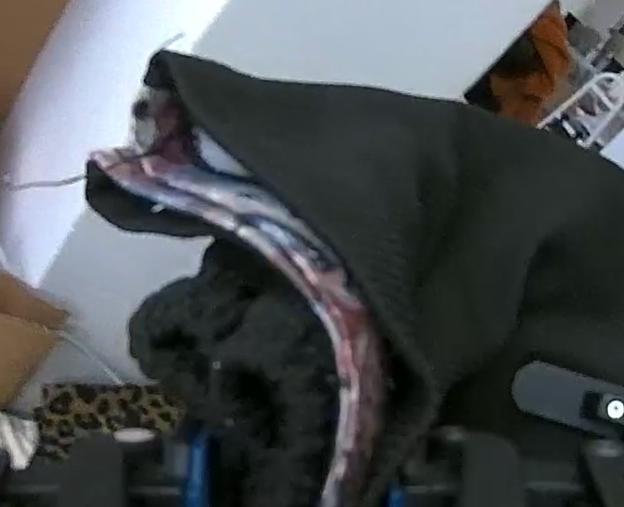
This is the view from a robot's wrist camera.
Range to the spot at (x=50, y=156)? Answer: 0.643 m.
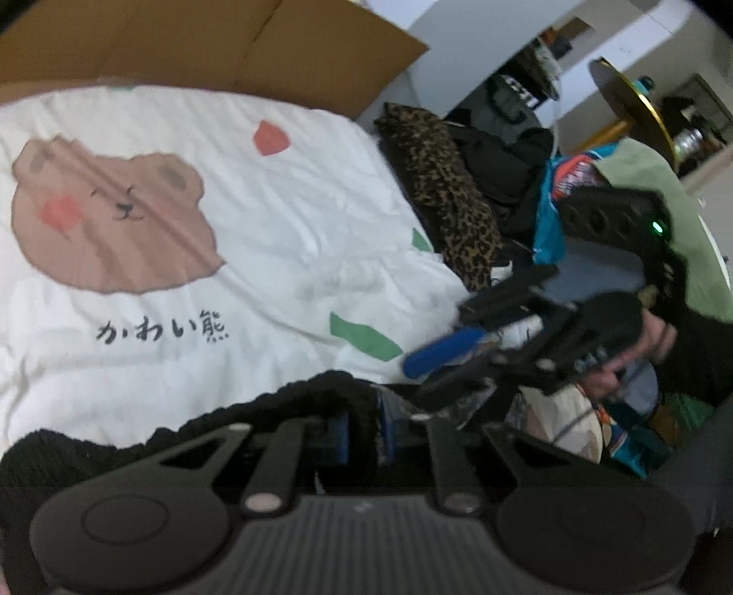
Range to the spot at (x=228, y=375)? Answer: 0.225 m.
